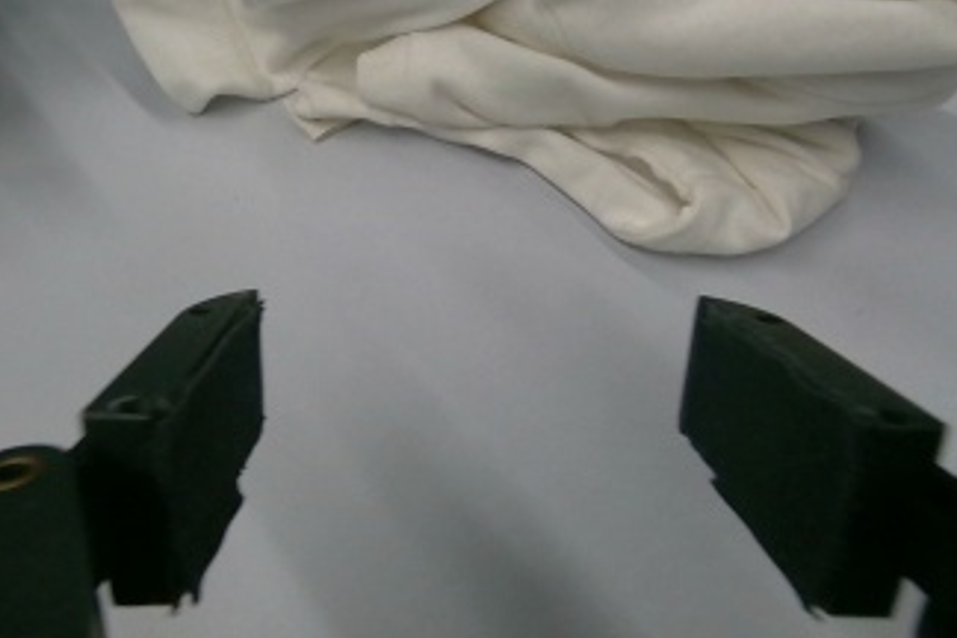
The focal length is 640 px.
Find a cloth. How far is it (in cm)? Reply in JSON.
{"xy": [609, 63], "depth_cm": 16.3}
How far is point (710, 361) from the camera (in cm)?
9.2
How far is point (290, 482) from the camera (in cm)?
15.4
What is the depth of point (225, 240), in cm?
20.0
